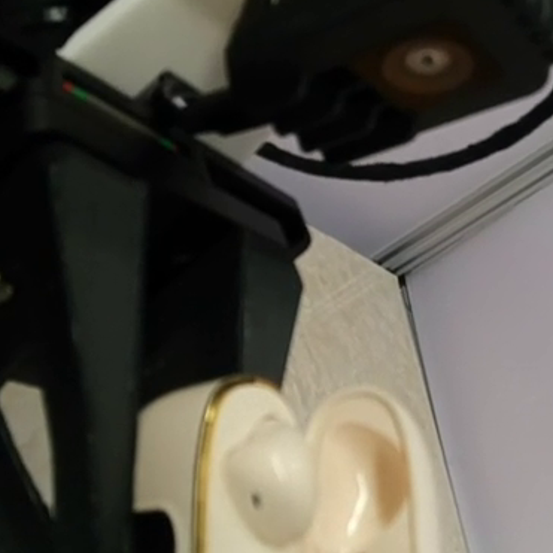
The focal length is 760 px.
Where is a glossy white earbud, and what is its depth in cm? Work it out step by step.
Location: (272, 468)
Edge pixels: (251, 434), (302, 536)
Size in the image = √((302 − 251)² + (536 − 434)²) = 114 px
Real size ≈ 1.6 cm
Distance from the camera = focal length × real size ÷ size in the image = 760 × 1.6 ÷ 114 = 10.7 cm
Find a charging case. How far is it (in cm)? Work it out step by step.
Location: (374, 525)
Edge pixels: (136, 492), (434, 492)
Size in the image = 434 − 136 = 298 px
Real size ≈ 4.5 cm
Distance from the camera = focal length × real size ÷ size in the image = 760 × 4.5 ÷ 298 = 11.5 cm
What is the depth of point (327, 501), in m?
0.12
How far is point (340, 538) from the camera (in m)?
0.11
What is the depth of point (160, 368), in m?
0.14
